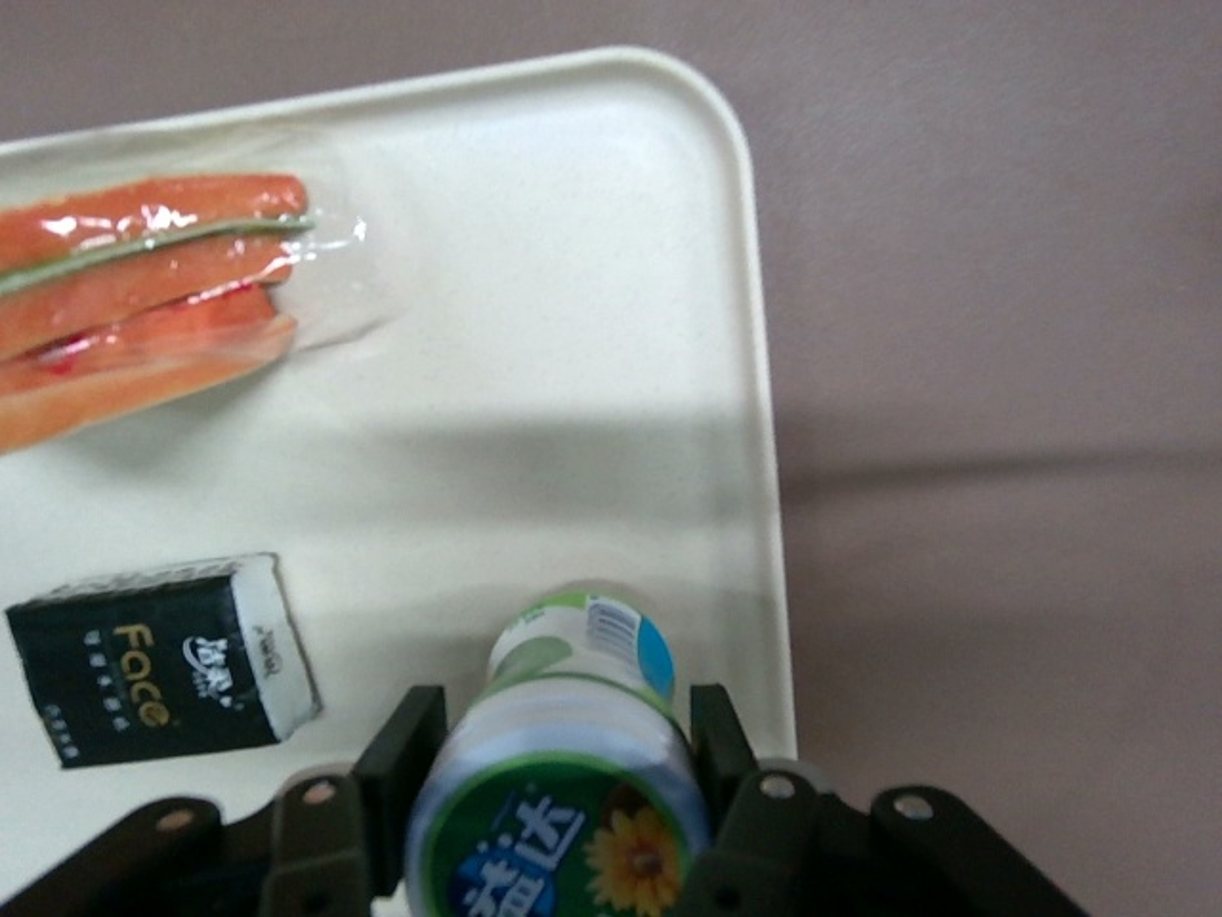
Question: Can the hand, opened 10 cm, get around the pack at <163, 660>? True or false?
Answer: True.

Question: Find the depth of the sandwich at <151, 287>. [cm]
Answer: Around 17 cm.

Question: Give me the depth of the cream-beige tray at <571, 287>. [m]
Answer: It's 0.20 m away.

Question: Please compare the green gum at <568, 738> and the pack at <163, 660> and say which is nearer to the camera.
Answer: Should be the green gum.

